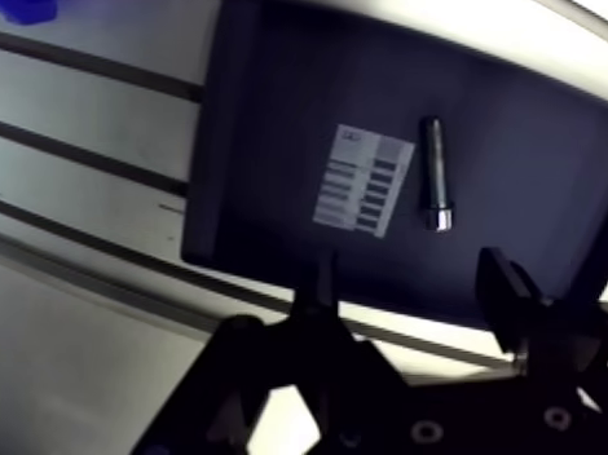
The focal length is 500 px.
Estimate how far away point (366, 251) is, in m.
0.247
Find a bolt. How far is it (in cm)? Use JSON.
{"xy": [435, 173], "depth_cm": 21.7}
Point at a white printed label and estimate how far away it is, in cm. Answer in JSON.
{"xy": [360, 180], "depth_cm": 23.0}
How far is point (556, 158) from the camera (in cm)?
22.1
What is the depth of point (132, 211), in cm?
25.1
